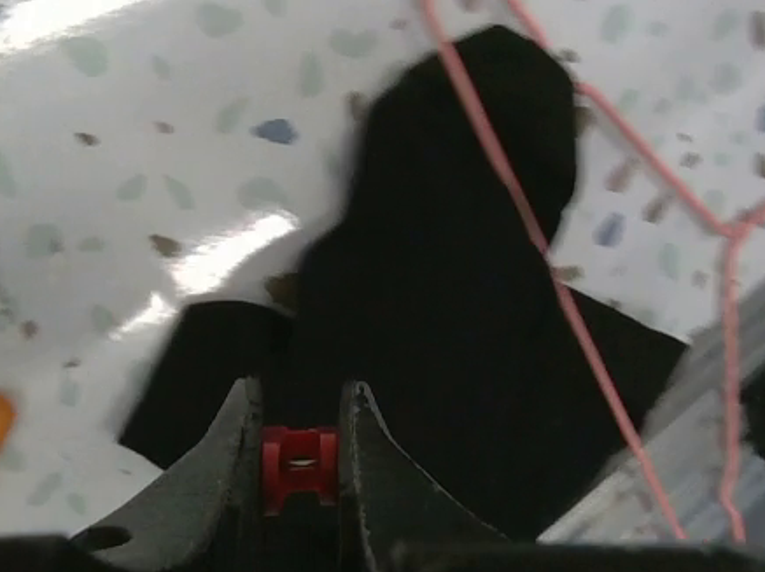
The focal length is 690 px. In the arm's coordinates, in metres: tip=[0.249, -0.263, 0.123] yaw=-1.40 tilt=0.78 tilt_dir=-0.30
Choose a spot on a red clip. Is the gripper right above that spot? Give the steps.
Red clip: at (298, 457)
Where the gripper would land: (199, 300)
Gap right in the image ≈ -0.009 m (as if seen from straight overhead; perspective puts the point's pixel right of the landing spot)
Gap up in the image ≈ -0.008 m
Image right, in the arm's axes = (cos(yaw), sin(yaw)) = (cos(-1.40), sin(-1.40)) = (0.170, -0.985)
Image up, in the arm's axes = (-sin(yaw), cos(yaw)) = (0.985, 0.170)
Move = gap right · image right + gap up · image up = -0.009 · (0.170, -0.985) + (-0.008) · (0.985, 0.170) = (-0.009, 0.008) m
New position = tip + move = (0.249, -0.263) + (-0.009, 0.008) = (0.240, -0.255) m
Length of the move = √((-0.009)² + 0.008²) = 0.012 m
Lined up (within 0.02 m)? 0.012 < 0.02, so yes
